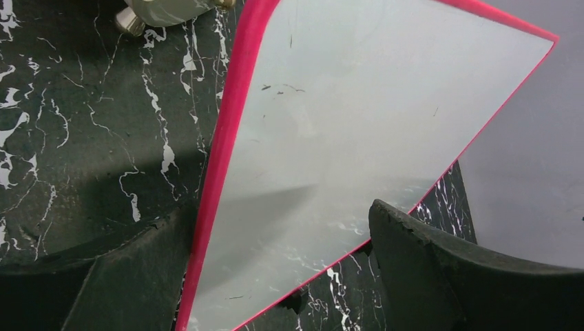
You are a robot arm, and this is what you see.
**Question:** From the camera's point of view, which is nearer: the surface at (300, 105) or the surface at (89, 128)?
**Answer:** the surface at (300, 105)

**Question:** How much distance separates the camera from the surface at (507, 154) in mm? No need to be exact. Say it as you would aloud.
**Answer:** six hundred ninety-one millimetres

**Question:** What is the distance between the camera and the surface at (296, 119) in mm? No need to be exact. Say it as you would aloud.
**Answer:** one hundred twenty-six millimetres

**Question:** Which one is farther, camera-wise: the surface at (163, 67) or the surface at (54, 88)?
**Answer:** the surface at (163, 67)

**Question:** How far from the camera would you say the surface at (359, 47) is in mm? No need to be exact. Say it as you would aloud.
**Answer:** one hundred twenty-two millimetres

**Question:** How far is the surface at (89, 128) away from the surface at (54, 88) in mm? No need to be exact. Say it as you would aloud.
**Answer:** forty millimetres

